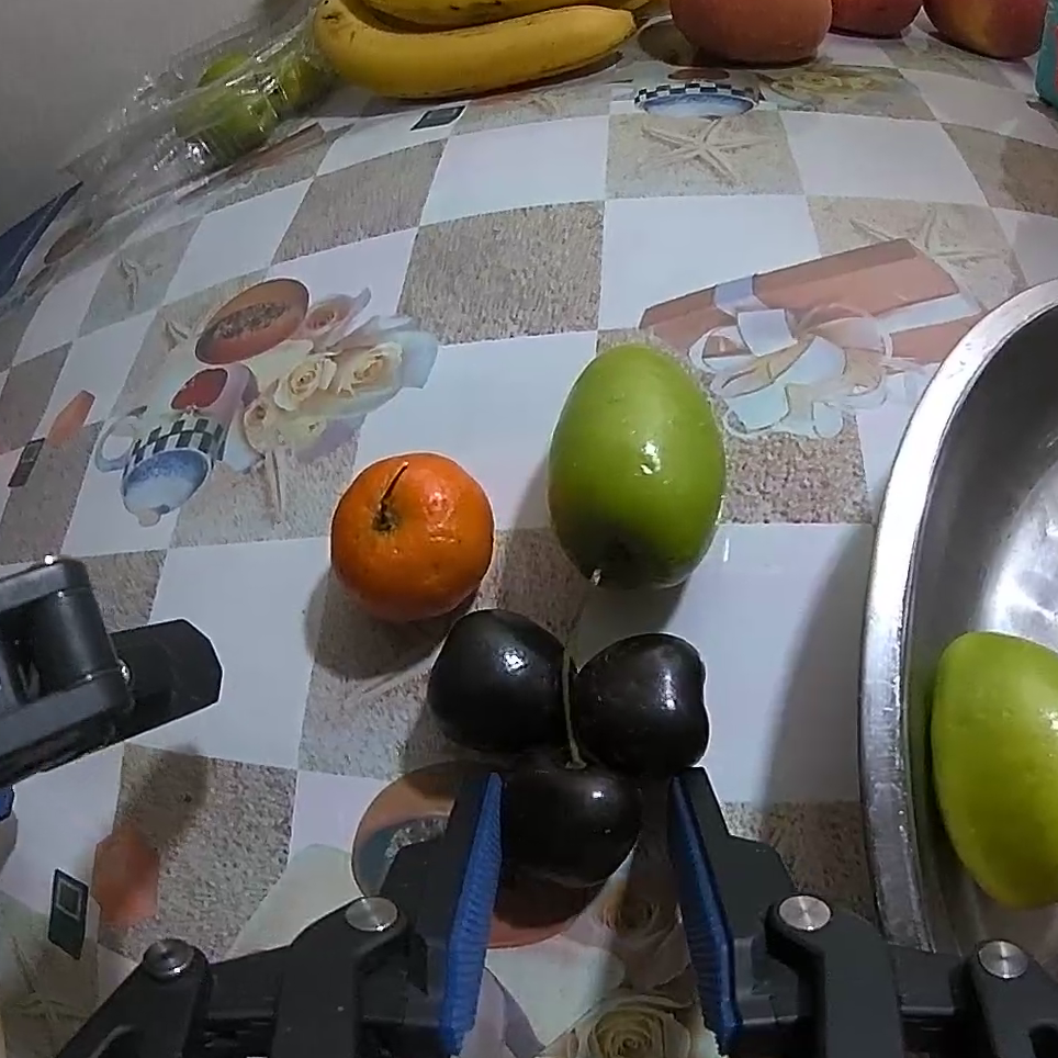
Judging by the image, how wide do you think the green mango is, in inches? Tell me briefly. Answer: 1.4 inches
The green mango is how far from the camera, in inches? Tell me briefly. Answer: Around 4.7 inches.
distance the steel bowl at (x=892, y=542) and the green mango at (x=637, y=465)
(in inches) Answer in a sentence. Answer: My estimate is 1.9 inches.
